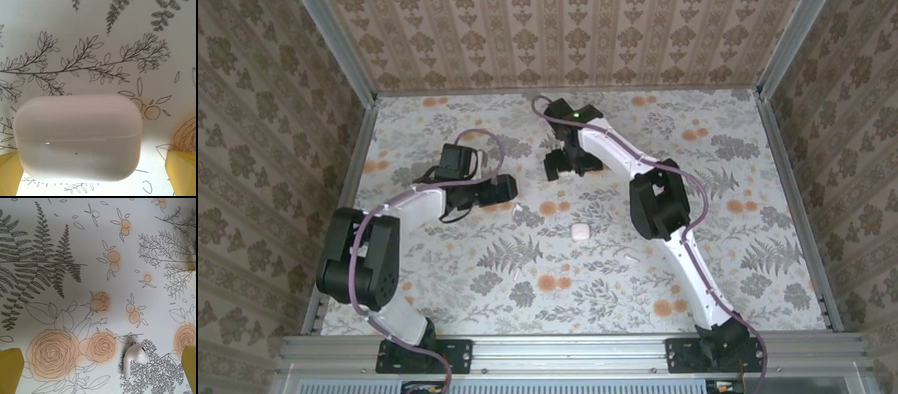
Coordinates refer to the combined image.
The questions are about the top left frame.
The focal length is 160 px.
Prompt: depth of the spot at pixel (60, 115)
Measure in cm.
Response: 7.2 cm

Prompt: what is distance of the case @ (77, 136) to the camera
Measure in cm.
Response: 7.2 cm

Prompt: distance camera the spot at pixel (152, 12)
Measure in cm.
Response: 7.3 cm

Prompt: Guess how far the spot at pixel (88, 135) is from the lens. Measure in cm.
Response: 7.2 cm

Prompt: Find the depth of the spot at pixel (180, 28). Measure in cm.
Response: 7.5 cm

